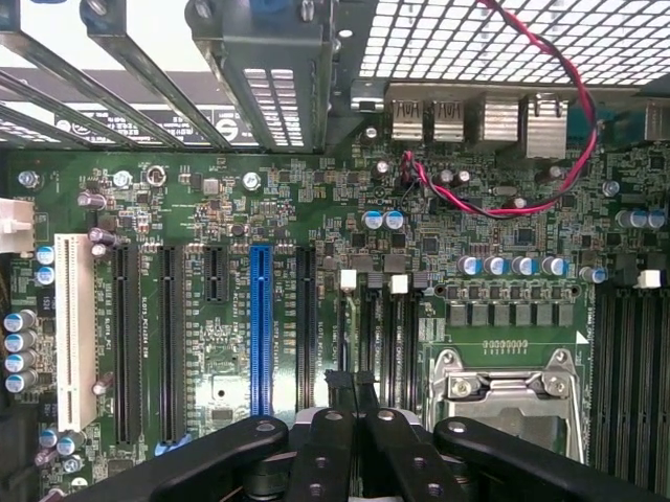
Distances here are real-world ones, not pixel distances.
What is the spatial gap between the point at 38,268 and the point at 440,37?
0.631 ft

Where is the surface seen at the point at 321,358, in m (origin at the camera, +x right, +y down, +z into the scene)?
(-0.006, 0.048, 0.195)

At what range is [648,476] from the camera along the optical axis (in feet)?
0.66

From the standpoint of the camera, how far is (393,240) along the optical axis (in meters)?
0.19

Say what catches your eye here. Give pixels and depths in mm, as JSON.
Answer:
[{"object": "processor socket", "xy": [503, 392], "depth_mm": 192}]

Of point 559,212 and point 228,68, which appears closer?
point 228,68

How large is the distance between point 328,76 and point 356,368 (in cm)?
13.4

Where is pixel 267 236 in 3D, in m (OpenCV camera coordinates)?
(-0.031, -0.009, 0.192)

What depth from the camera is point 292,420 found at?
0.641ft

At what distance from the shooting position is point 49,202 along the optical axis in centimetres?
18.6

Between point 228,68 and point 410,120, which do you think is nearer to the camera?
point 228,68

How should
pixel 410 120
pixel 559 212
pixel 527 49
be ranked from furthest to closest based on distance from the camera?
pixel 559 212, pixel 410 120, pixel 527 49

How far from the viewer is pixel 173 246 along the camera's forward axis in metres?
0.18

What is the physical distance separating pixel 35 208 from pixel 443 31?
0.19 meters

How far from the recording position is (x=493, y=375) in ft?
0.64

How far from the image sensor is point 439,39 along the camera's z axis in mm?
122

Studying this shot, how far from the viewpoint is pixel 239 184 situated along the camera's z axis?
19.0 cm

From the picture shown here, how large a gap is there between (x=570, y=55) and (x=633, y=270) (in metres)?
0.10
